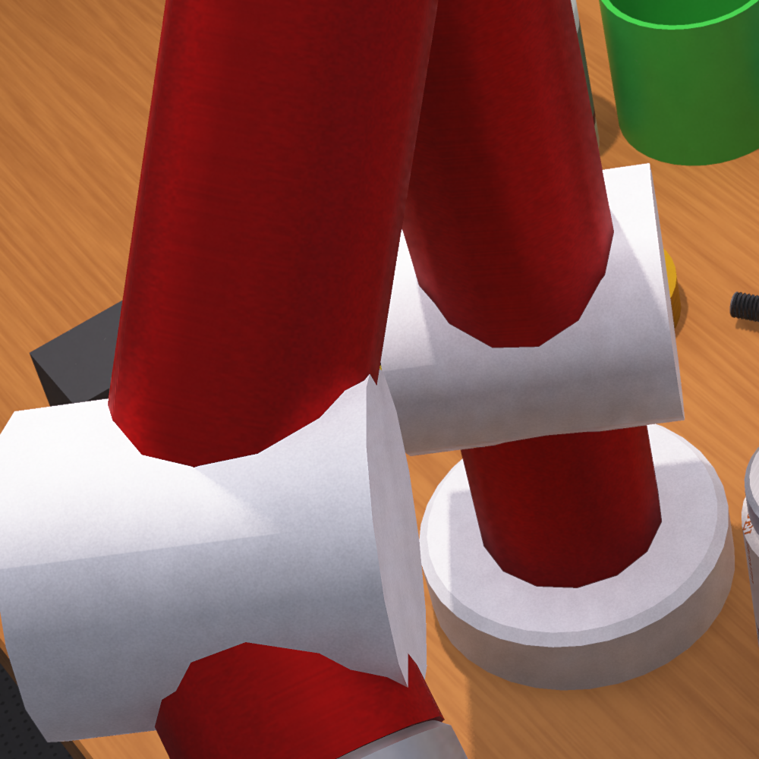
camera distance the surface at (x=471, y=664) minus the surface at (x=11, y=637) = 36 centimeters
range delta the surface at (x=493, y=619) minus the surface at (x=238, y=127) = 35 centimeters
distance from camera to the surface at (x=737, y=33) = 123 centimeters
the surface at (x=576, y=543) distance from lens = 104 centimeters
distance camera to the surface at (x=584, y=604) = 105 centimeters
3D dist the surface at (x=737, y=33) to the surface at (x=238, y=127) = 56 centimeters
measured distance the surface at (x=471, y=664) to the surface at (x=584, y=604) = 6 centimeters
